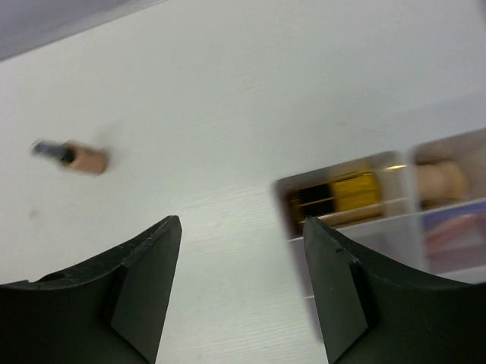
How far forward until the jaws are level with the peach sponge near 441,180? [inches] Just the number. 3.5
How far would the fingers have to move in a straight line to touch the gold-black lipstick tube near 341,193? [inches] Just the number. 6.5
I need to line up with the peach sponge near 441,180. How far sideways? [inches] right: 6.9
